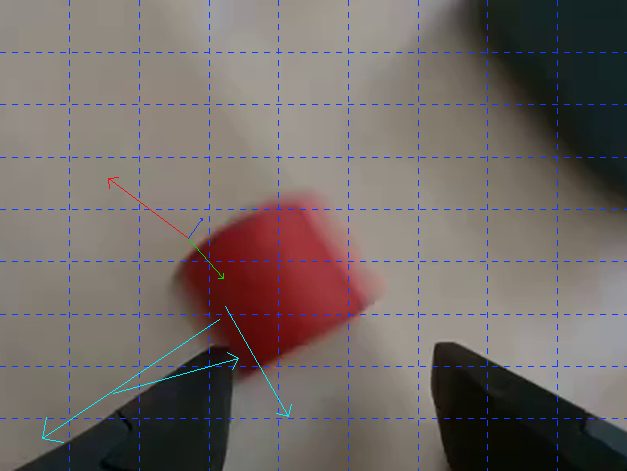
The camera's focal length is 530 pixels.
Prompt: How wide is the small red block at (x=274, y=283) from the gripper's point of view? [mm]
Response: approx. 36 millimeters

